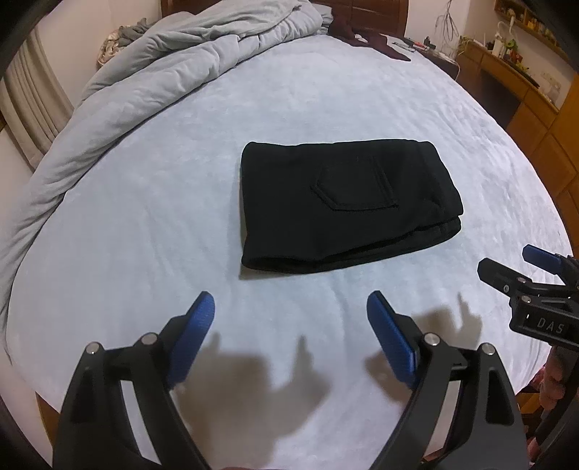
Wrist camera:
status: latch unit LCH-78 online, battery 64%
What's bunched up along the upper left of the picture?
a grey duvet
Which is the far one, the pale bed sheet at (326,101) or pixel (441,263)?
the pale bed sheet at (326,101)
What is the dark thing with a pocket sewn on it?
a folded black garment
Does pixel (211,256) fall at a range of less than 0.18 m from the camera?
no
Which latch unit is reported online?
LCH-78
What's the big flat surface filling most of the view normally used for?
sleeping on
